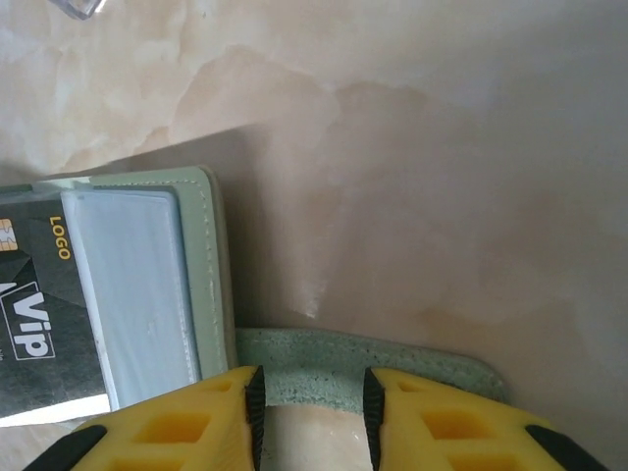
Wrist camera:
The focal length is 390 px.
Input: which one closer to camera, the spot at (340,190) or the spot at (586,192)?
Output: the spot at (586,192)
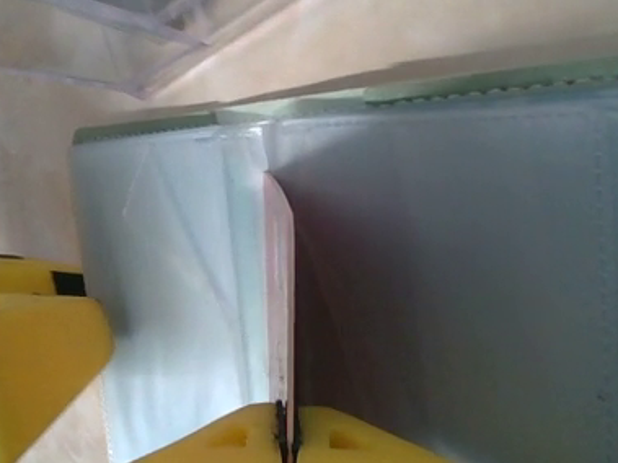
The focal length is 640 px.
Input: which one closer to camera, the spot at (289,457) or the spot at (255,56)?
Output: the spot at (289,457)
